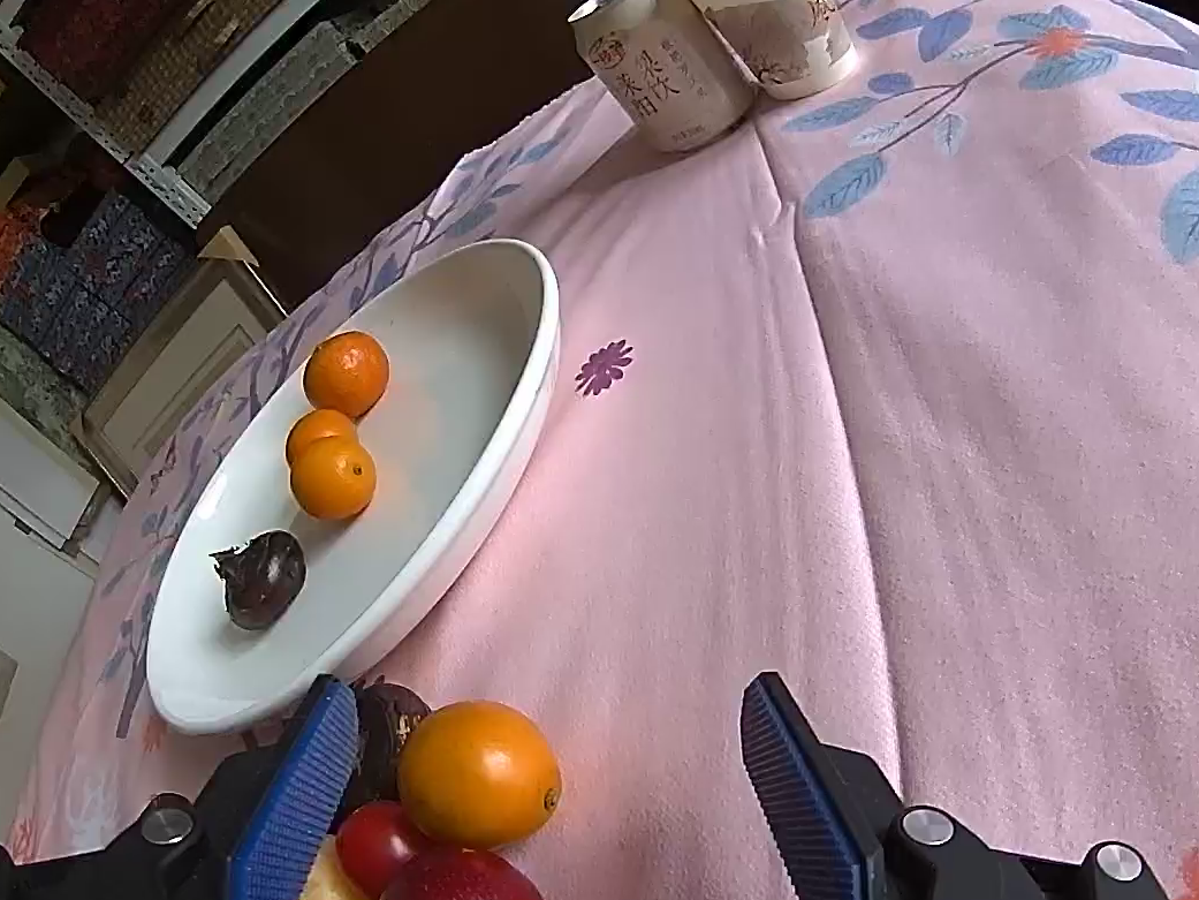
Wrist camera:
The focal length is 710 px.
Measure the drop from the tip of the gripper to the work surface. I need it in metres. 0.04 m
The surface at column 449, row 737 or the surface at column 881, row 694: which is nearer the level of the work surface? The surface at column 881, row 694
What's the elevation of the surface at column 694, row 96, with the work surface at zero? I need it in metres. 0.02 m
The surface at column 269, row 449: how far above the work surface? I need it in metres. 0.03 m
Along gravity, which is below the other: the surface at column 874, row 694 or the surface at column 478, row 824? The surface at column 874, row 694
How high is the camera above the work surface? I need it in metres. 0.13 m
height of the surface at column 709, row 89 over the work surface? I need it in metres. 0.02 m
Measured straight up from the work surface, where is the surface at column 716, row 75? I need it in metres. 0.02 m
